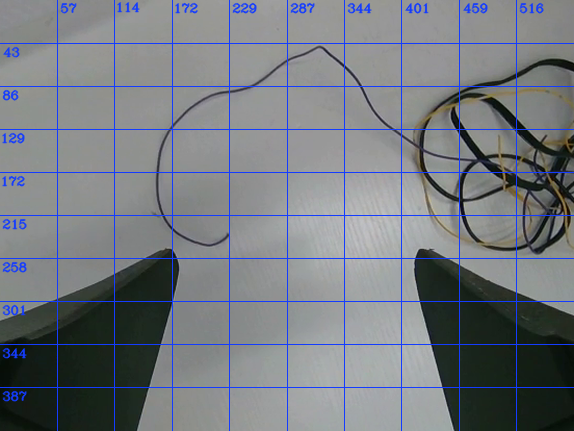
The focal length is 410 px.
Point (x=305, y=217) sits 0.329 m from the camera.
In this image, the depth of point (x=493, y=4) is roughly 0.348 m.
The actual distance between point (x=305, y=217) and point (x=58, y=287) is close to 0.199 m.
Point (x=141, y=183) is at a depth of 0.324 m.
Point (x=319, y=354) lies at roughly 0.325 m from the camera.
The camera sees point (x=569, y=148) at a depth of 0.342 m.
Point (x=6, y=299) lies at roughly 0.316 m from the camera.
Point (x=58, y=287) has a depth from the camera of 0.318 m.
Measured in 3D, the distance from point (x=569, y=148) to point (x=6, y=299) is 0.476 m.
